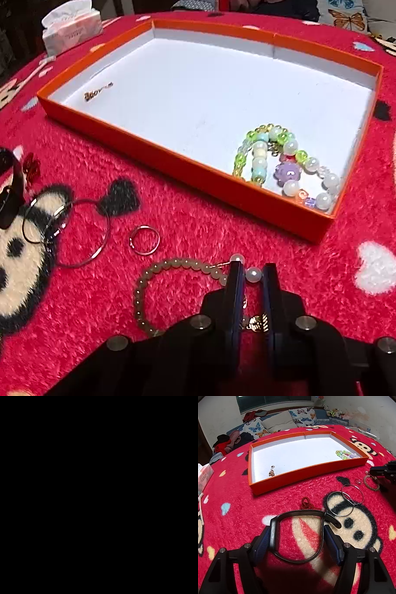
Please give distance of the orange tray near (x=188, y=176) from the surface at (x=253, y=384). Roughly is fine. 11 cm
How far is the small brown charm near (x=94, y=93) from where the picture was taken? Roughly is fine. 26 cm
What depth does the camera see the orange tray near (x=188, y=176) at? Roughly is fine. 15 cm
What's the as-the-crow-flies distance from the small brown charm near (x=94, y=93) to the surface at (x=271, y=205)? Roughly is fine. 23 cm
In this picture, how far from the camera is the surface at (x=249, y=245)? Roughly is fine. 14 cm
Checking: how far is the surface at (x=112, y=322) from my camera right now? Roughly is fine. 12 cm
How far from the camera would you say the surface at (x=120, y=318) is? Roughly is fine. 12 cm
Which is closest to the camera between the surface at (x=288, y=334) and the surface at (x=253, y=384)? the surface at (x=288, y=334)
